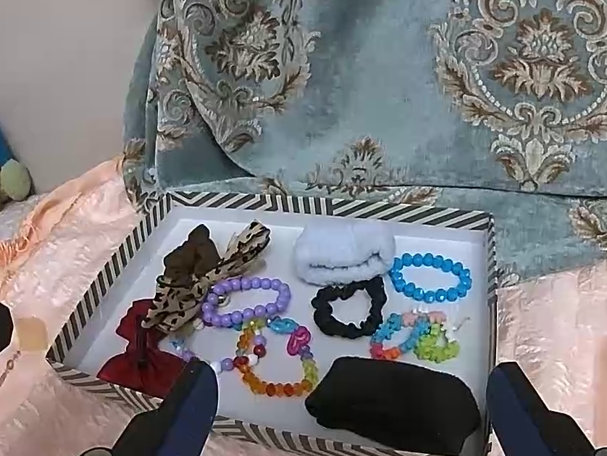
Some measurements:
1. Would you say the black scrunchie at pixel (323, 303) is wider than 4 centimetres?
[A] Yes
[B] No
[A]
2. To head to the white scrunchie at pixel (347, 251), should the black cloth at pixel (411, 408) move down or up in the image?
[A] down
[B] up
[B]
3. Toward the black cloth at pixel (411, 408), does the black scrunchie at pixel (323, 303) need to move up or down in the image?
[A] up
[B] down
[B]
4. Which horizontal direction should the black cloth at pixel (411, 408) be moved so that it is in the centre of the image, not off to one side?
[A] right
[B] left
[B]
